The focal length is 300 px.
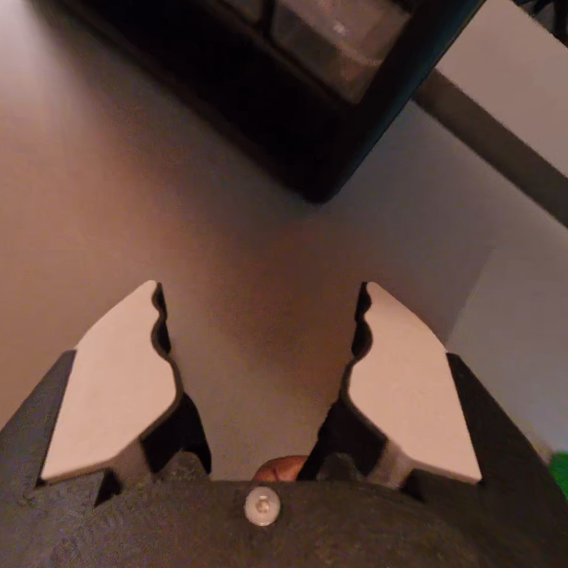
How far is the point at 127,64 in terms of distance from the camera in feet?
0.659

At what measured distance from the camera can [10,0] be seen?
0.625ft

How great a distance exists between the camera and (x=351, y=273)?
0.204 metres

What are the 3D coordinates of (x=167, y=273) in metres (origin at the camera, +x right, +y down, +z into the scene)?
(-0.069, -0.006, 0.171)

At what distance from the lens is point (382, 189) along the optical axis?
22.9cm

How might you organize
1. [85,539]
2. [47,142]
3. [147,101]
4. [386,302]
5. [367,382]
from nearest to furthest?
1. [85,539]
2. [367,382]
3. [386,302]
4. [47,142]
5. [147,101]

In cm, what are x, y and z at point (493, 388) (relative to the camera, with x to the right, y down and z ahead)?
(14.1, 7.1, 20.9)

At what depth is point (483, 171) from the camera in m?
0.261

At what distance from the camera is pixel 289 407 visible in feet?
0.557

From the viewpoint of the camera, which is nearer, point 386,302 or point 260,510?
point 260,510

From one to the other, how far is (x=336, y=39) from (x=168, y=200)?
11.9cm

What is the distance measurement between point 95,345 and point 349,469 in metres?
0.075

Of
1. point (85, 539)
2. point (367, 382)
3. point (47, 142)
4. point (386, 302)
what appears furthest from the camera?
point (47, 142)

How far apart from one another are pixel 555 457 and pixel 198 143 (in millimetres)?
313

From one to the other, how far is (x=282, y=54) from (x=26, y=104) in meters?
0.157

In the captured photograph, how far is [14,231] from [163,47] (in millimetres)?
137

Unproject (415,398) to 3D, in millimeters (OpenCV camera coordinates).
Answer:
(32, 29, 75)

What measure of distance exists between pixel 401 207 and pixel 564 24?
6.555ft

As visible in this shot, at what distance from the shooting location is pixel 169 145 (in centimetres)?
19.3

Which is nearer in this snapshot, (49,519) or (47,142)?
(49,519)

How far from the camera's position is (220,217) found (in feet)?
0.623

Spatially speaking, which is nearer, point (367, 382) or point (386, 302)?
point (367, 382)

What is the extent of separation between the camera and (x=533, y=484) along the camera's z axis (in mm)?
59
